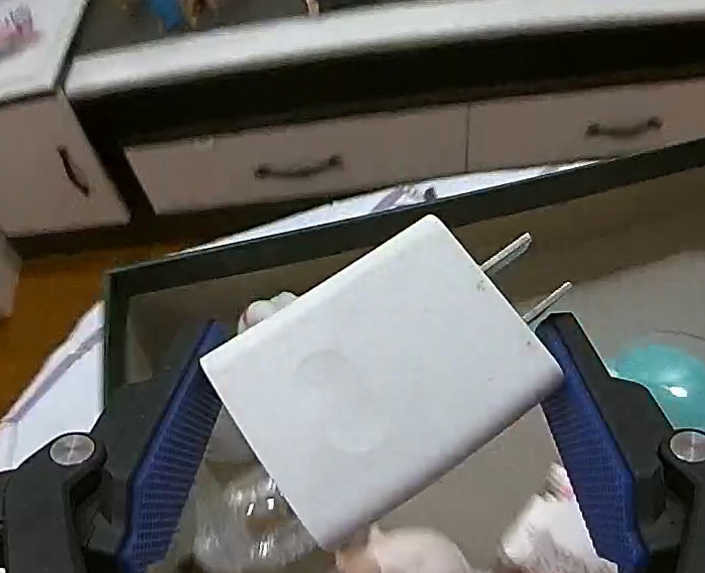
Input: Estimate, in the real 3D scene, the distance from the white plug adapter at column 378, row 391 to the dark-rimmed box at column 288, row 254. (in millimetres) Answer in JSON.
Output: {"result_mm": 147}
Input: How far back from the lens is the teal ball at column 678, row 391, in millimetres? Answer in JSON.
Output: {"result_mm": 206}
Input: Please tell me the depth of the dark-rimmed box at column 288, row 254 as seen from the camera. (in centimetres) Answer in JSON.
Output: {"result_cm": 23.9}
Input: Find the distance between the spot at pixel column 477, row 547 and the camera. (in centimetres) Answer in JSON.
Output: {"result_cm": 21.6}
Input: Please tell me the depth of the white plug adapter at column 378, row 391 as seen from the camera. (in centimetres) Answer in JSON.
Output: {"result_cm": 9.8}
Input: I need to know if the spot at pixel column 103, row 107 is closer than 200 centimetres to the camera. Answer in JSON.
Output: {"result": true}
